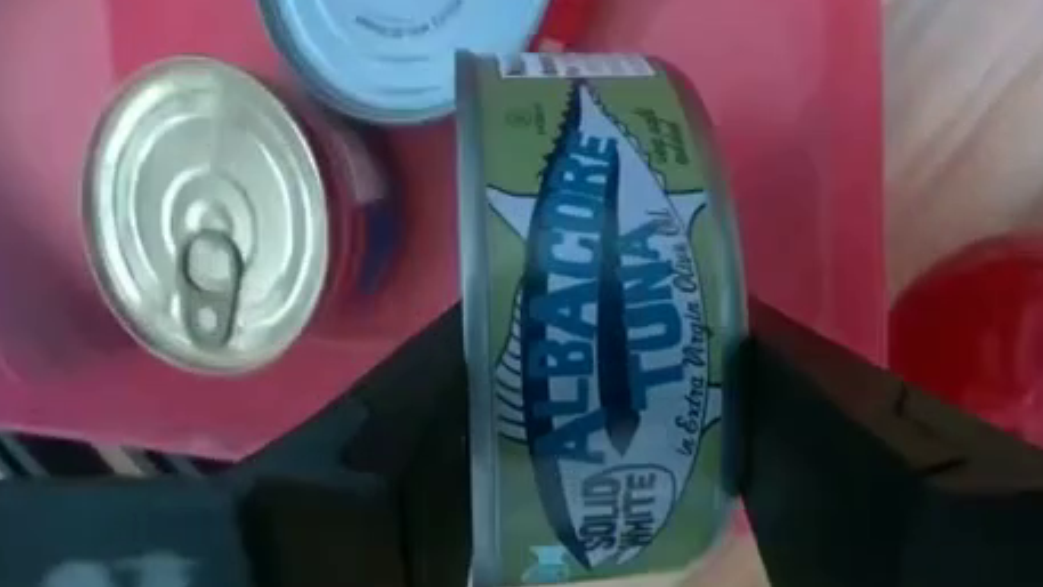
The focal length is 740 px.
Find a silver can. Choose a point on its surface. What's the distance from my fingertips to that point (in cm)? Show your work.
Where the fingertips would meet: pixel (612, 327), depth ≈ 11.0 cm
Silver can: pixel (206, 220), depth ≈ 19.7 cm
Forward = object depth - fingertip depth = 19.7 - 11.0 = 8.7 cm
Right of the fingertips ≈ -10.0 cm
Down from the fingertips ≈ -1.3 cm
Straight-line distance = sqrt(forward^2 + right^2 + down^2) = sqrt(8.7^2 + (-10.0)^2 + (-1.3)^2) = 13.3 cm
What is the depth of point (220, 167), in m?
0.19
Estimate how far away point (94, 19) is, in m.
0.26
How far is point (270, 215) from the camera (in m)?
0.19
